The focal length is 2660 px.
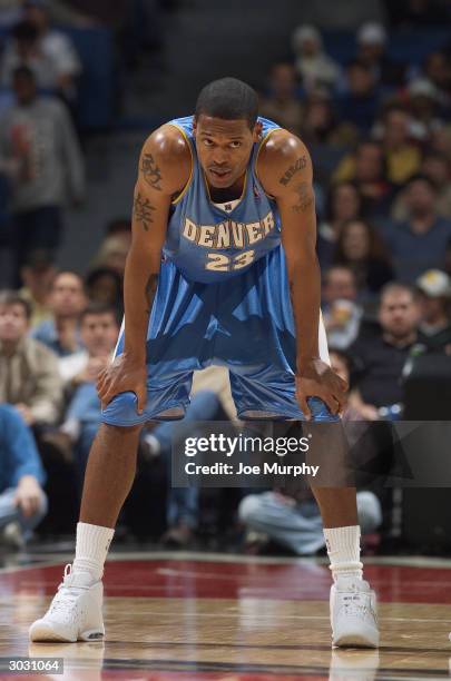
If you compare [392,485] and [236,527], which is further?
[236,527]

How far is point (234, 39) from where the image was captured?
83.9 ft

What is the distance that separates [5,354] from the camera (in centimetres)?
1502

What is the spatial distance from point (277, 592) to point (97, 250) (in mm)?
11622

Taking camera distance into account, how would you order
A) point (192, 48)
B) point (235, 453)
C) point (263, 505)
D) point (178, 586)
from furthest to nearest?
point (192, 48) → point (263, 505) → point (178, 586) → point (235, 453)

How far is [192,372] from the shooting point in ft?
25.6

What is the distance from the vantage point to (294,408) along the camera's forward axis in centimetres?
768

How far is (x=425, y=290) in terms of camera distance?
1566 centimetres

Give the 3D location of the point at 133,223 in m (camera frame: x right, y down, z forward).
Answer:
(-0.26, -0.33, 7.45)

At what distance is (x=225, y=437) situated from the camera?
22.9 ft

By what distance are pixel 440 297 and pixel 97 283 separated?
238cm

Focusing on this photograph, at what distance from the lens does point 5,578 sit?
11.0 meters

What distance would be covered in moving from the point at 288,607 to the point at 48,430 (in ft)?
17.6

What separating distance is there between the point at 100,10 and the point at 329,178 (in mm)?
5985

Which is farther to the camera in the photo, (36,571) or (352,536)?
(36,571)

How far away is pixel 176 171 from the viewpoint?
7227mm

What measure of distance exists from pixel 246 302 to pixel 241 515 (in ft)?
19.1

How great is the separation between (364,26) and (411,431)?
16.9 metres

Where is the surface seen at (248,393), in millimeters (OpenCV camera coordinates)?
(69, 156, 7840)

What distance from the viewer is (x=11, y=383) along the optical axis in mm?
15047

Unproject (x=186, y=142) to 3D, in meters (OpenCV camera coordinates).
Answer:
(-0.11, -0.54, 7.23)

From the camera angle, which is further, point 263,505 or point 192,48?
point 192,48

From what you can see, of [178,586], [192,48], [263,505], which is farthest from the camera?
[192,48]
